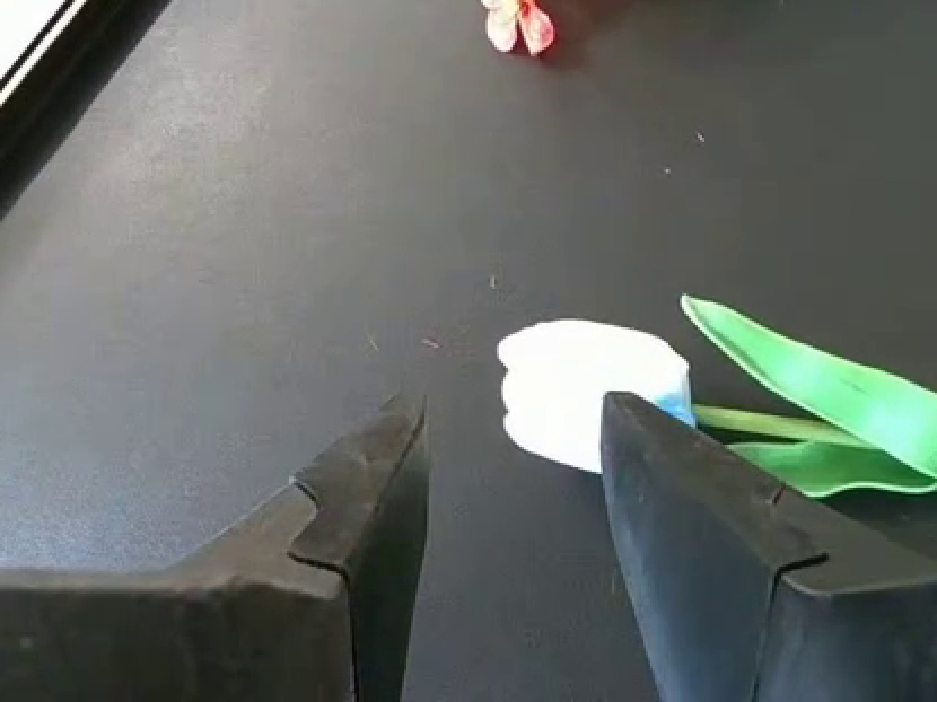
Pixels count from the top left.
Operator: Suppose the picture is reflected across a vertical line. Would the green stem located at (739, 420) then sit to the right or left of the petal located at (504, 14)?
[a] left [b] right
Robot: [a] left
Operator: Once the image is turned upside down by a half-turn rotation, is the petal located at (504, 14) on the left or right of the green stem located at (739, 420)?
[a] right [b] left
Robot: [a] right
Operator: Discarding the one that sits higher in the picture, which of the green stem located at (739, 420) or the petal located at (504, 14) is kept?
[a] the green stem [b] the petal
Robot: [a] the green stem
